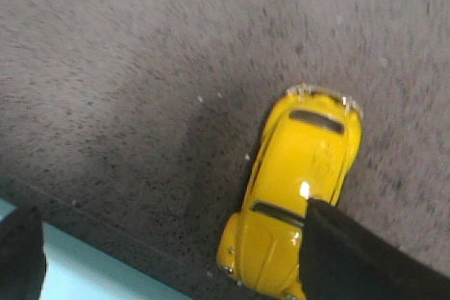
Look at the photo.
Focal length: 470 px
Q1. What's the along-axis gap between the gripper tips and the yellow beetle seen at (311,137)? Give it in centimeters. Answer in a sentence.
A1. In the pointing direction, the distance still to close between the jaws and the yellow beetle seen at (311,137) is 9.5 cm.

